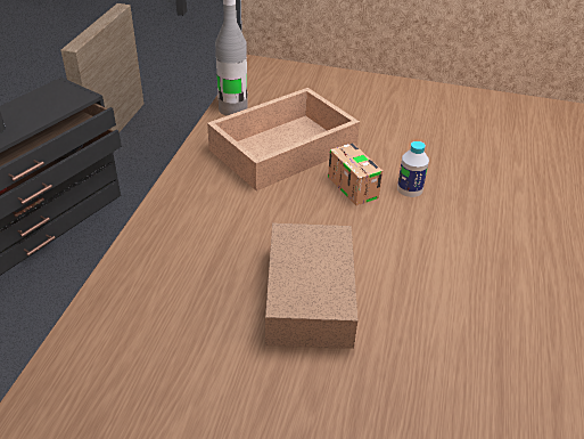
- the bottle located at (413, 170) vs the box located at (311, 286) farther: the bottle
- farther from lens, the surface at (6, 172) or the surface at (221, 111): the surface at (6, 172)
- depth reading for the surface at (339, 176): 5 feet
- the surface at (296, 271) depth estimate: 4 feet
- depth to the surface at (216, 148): 5 feet
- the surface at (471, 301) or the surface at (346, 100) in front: the surface at (471, 301)
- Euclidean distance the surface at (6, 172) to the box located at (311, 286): 4 feet
